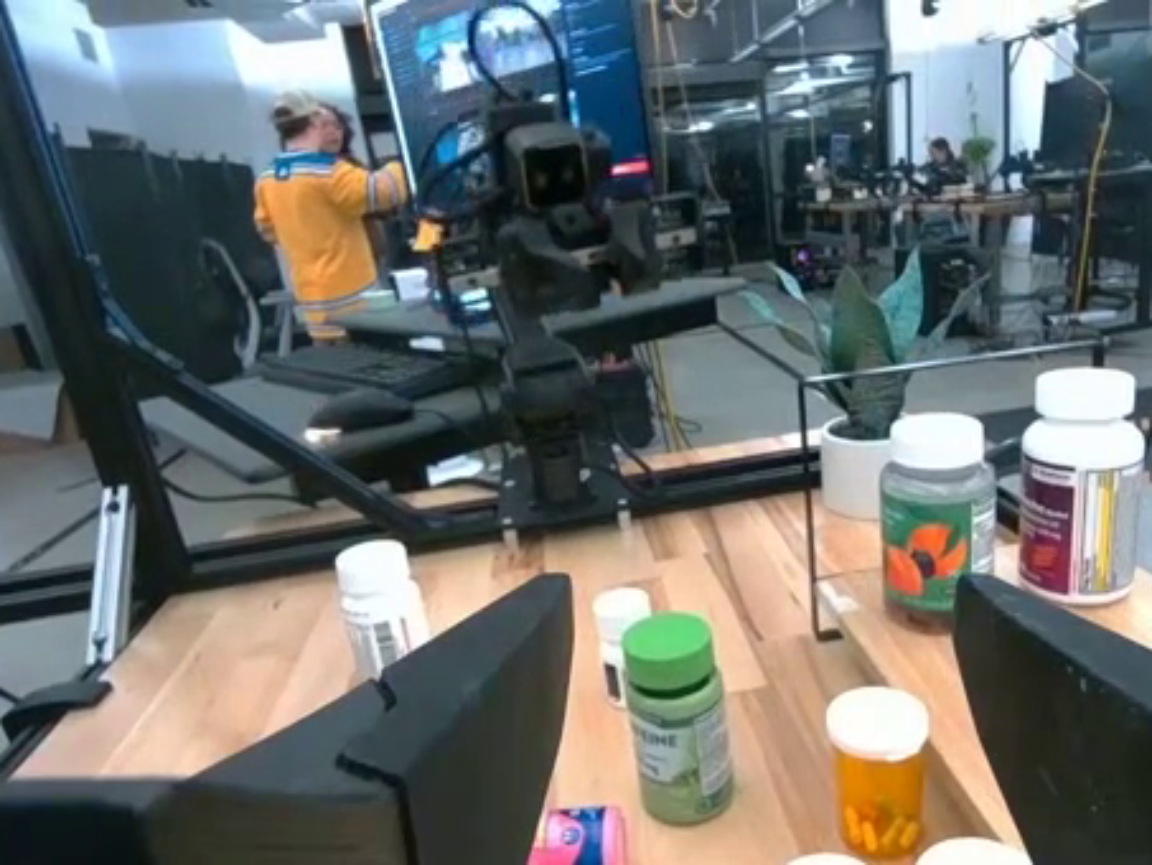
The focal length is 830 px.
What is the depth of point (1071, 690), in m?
0.08
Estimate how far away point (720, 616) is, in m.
0.60
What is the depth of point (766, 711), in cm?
48.8
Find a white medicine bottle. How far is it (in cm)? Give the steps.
Location: (382, 601)
Edges: (345, 616), (421, 595)
Span in the image = sqrt((421 - 345)**2 + (616 - 595)**2) = 79 px
True span ~ 4.8 cm
Depth = focal length * true span / span in the image = 830 * 4.8 / 79 = 50.4 cm
